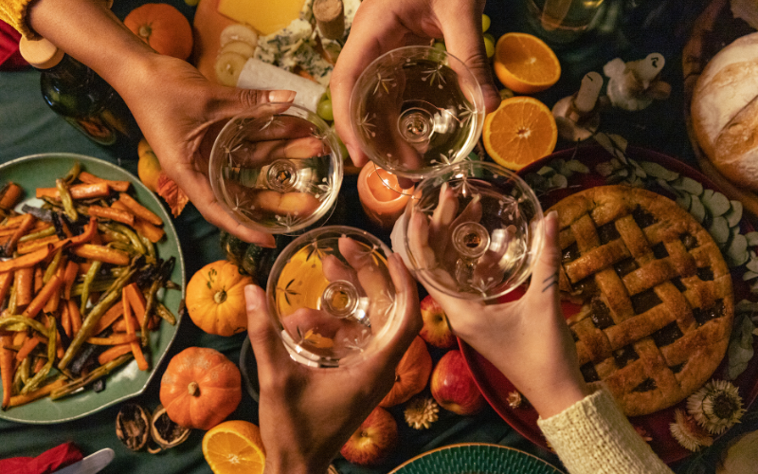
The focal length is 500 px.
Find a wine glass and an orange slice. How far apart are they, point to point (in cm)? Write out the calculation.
Wine glass: pixel (472, 231), depth ≈ 42.0 cm
Orange slice: pixel (519, 132), depth ≈ 49.9 cm
Difference across the image ≈ 11.9 cm
Depth difference = 49.9 - 42.0 = 7.9 cm
Distance = √(difference across the image² + depth difference²) = √(11.9² + 7.9²) = 14.3 cm
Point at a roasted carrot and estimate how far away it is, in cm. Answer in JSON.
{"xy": [133, 333], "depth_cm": 49.5}
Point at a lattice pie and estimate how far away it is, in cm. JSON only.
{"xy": [642, 294], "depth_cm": 47.8}
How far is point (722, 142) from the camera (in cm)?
47.9
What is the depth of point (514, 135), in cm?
50.0
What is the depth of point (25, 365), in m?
0.501
